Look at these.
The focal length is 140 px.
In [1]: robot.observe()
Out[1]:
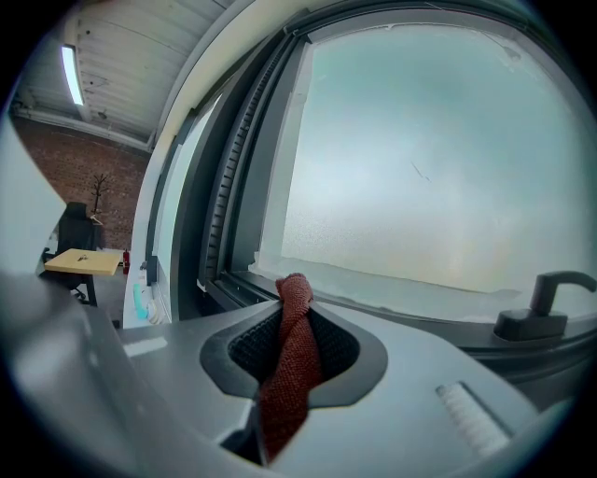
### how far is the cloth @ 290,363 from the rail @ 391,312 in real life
About 11.8cm.

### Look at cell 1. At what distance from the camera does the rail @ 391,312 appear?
About 12.4cm.

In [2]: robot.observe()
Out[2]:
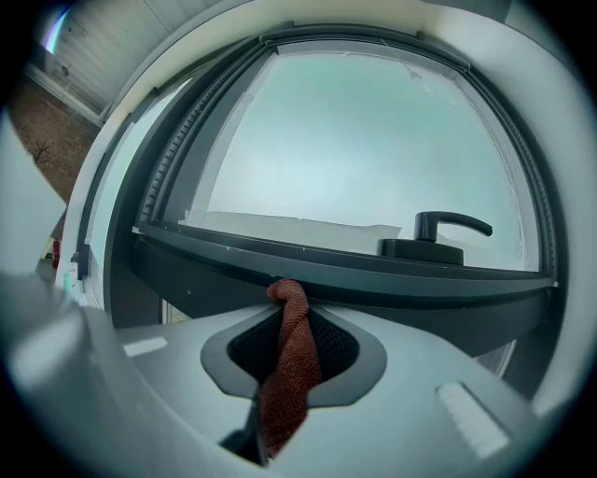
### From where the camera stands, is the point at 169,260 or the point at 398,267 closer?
The point at 398,267.

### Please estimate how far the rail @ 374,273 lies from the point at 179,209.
About 30.9cm.

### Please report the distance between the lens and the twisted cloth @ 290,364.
About 7.1cm.

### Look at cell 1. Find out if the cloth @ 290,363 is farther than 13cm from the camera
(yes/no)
No.

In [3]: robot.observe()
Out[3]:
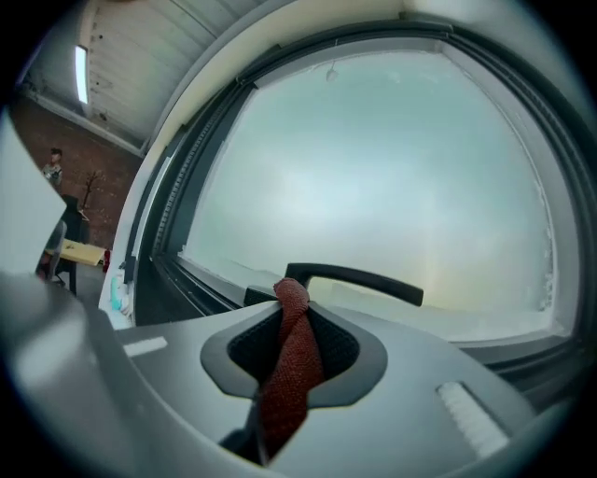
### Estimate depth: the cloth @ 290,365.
About 7.1cm.

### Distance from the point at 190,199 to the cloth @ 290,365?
About 45.7cm.

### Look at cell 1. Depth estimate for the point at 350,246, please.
About 16.0cm.

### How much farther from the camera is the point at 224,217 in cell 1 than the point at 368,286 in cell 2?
10.3cm.

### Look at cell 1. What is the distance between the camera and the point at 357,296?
About 14.8cm.

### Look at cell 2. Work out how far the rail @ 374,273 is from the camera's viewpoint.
About 9.0cm.

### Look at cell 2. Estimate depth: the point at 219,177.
About 23.9cm.

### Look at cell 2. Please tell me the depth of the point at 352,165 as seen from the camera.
About 19.5cm.

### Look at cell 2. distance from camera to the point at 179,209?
About 21.4cm.

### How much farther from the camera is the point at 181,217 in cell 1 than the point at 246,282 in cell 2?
6.4cm.

